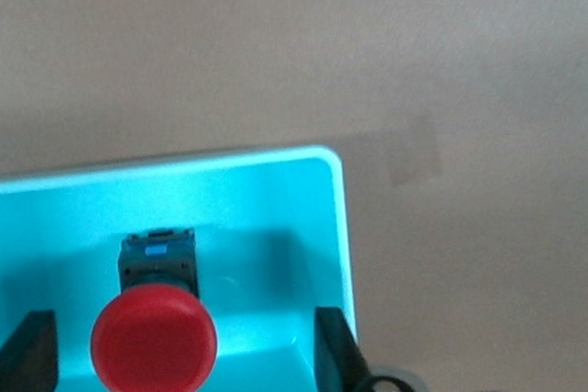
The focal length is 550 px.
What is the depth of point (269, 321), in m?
0.244
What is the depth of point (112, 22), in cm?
23.1
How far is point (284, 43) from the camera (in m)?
0.237
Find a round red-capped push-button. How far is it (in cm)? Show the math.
Pixel: (152, 337)
Edge pixels: (110, 389), (198, 301)
Span in pixels = √((198 - 110)² + (389 - 301)²) = 124 px
Physical span ≈ 3.6 cm
Distance from the camera = focal length × physical span / span in pixels = 550 × 3.6 / 124 = 16.0 cm
